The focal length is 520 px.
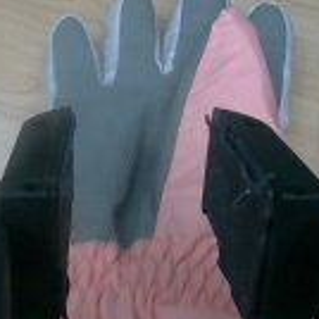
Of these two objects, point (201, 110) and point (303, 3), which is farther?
point (303, 3)

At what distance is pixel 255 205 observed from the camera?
83 millimetres

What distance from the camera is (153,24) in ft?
0.801

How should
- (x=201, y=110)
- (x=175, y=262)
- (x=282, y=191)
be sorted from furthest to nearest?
1. (x=201, y=110)
2. (x=175, y=262)
3. (x=282, y=191)

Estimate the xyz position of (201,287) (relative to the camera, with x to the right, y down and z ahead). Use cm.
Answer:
(1.2, 3.9, 16.3)

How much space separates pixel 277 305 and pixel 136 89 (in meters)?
0.144

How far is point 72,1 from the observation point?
28.4 cm

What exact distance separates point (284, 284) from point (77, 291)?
3.76 inches

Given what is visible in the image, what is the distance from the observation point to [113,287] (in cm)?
16.3

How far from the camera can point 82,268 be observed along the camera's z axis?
168 millimetres

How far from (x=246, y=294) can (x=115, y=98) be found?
135 mm

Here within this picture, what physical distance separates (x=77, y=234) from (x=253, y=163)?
3.99 inches

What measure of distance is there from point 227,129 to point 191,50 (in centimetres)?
13.9

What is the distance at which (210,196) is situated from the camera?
109mm

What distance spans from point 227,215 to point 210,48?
0.117 m

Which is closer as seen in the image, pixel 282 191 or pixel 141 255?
pixel 282 191

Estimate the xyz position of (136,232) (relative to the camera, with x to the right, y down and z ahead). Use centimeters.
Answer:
(-0.8, 2.4, 17.4)

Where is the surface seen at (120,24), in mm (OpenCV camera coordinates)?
(-19, -63, 241)

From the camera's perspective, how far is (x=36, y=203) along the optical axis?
74 mm

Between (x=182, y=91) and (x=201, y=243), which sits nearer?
(x=201, y=243)

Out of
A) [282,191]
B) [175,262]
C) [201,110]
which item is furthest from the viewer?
[201,110]

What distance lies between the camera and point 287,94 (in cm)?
23.2

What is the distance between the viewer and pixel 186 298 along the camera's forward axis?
15.9 cm
